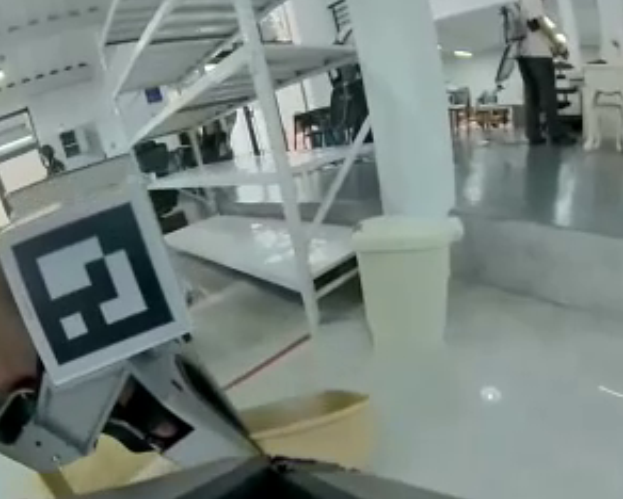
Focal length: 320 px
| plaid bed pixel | not in view |
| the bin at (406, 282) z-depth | 95 cm |
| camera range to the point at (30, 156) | 404 cm |
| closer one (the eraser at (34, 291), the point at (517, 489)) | no eraser in this image |
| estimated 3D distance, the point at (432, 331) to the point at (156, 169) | 301 cm |
